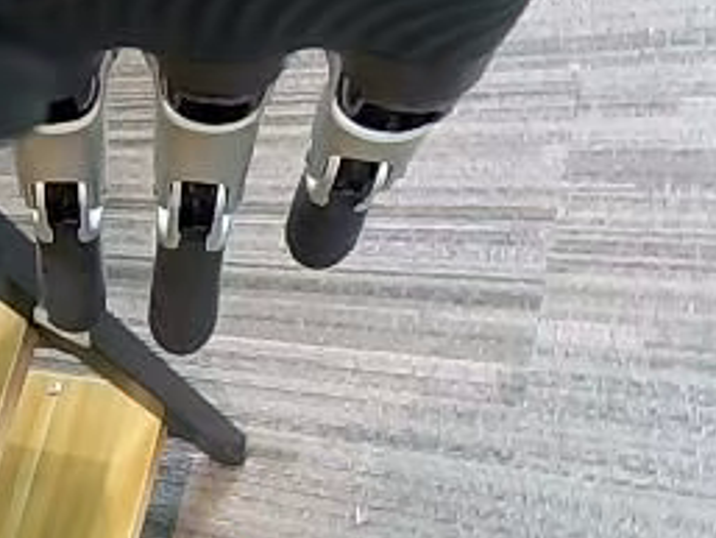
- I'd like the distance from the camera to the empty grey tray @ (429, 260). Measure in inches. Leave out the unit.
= Not in view
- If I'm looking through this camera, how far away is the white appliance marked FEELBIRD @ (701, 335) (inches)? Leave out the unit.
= Not in frame
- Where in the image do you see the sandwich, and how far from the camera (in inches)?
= Not in this picture
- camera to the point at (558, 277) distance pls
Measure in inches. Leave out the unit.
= 25.3
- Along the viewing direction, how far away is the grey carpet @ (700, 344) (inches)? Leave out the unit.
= 23.9
